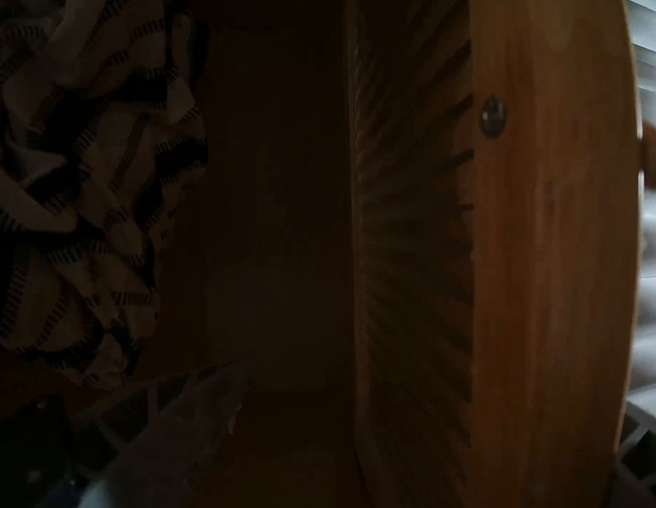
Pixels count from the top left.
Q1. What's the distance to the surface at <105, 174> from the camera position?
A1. 4.8in.

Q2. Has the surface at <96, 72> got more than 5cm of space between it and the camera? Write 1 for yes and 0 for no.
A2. 1

